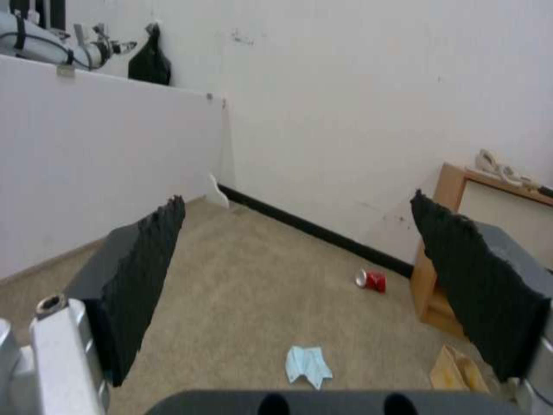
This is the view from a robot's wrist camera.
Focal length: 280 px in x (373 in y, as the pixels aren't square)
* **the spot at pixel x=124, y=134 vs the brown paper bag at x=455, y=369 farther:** The spot at pixel x=124, y=134.
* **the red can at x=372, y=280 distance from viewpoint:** 112.1 cm.
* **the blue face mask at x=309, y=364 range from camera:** 70.2 cm.
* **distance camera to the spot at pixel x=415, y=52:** 118.4 cm.
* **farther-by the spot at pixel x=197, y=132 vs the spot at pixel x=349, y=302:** 27.1 cm.
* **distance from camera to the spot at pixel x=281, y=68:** 138.3 cm.
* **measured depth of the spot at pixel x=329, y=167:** 136.7 cm.
